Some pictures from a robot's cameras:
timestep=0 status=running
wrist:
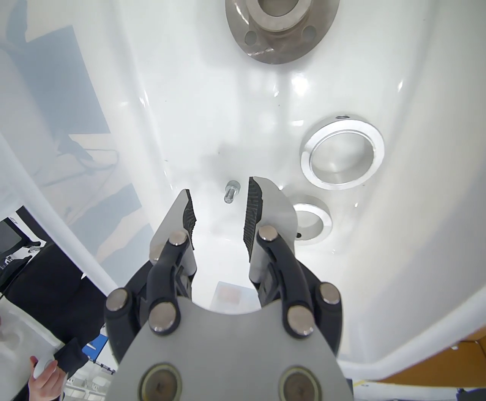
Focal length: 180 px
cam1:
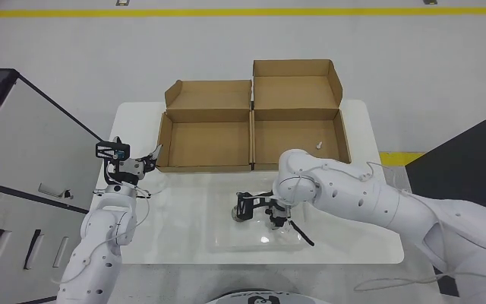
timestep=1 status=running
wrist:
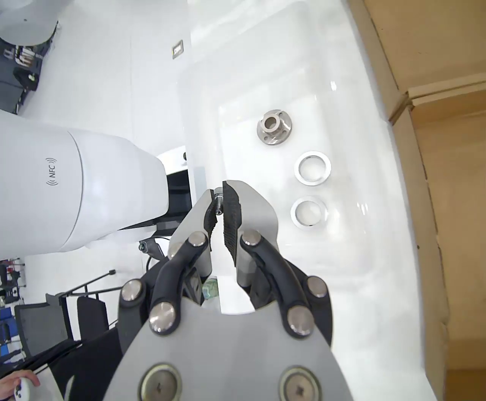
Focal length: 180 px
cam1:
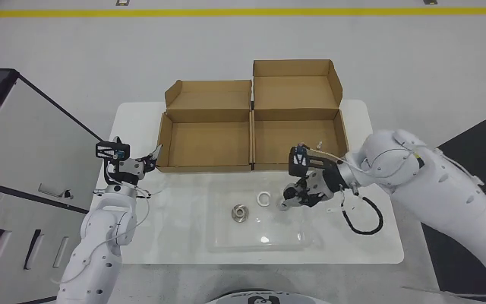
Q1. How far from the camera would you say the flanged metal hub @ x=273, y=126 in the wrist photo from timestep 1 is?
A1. 28.9 centimeters.

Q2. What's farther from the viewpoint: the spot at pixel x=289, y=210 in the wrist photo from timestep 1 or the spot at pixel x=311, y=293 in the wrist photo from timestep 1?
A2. The spot at pixel x=289, y=210 in the wrist photo from timestep 1.

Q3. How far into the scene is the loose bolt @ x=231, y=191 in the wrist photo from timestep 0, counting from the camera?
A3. 15.6 centimeters.

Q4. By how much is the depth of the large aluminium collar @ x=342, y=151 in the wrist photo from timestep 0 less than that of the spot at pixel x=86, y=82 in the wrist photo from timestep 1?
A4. 179.0 centimeters.

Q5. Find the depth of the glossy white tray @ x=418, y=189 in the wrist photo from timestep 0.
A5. 12.5 centimeters.

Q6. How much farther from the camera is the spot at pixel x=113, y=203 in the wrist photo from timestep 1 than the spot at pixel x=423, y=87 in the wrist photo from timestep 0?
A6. 21.2 centimeters.

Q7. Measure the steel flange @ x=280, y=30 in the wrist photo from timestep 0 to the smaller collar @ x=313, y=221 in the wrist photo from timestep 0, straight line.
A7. 14.1 centimeters.

